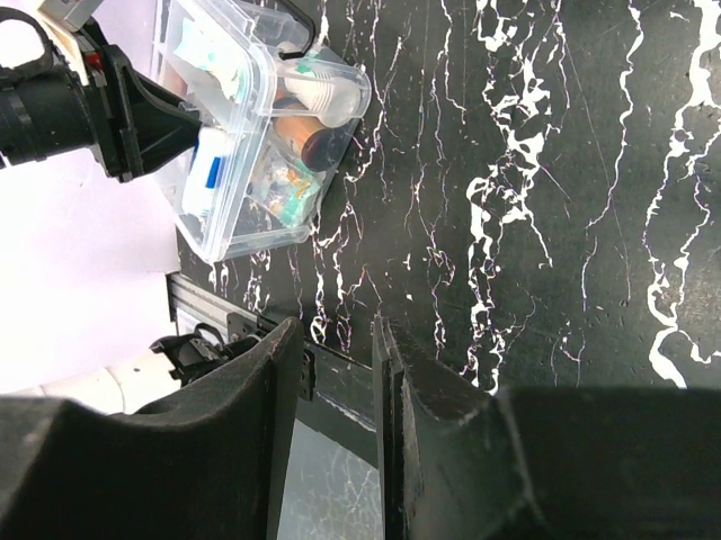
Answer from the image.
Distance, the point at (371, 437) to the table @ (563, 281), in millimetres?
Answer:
They're about 293 mm apart.
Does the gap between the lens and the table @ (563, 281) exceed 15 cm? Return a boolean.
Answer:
True
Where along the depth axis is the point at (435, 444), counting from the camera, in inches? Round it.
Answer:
About 2 in.
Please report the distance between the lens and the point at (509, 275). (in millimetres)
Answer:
About 350 mm from the camera.
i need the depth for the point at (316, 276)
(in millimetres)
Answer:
520 mm, roughly.
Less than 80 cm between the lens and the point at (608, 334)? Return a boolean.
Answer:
True
